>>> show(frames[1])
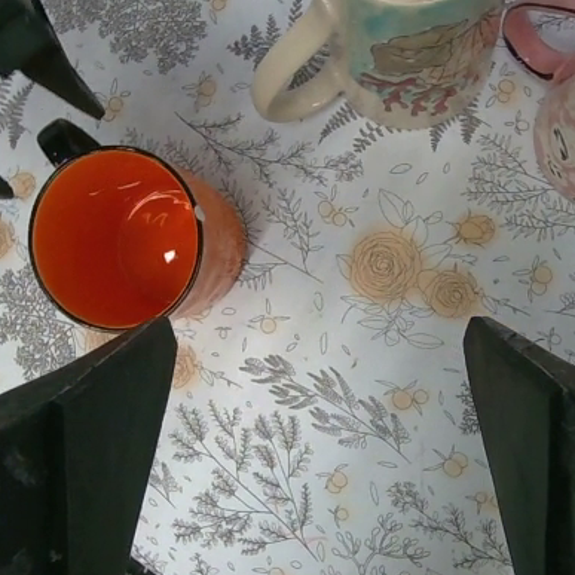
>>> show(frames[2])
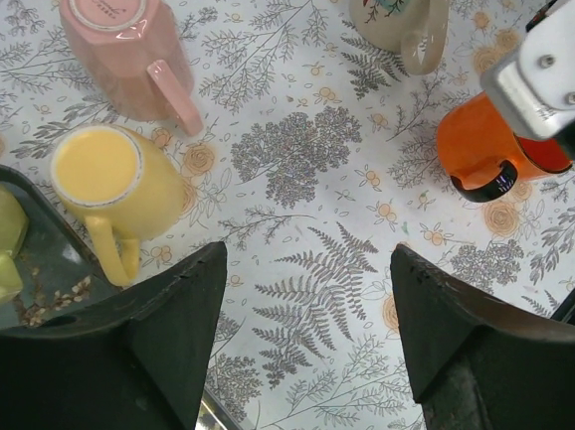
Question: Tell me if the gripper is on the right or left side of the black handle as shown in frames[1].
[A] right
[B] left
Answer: [A]

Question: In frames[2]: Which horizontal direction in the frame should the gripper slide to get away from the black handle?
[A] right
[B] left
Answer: [B]

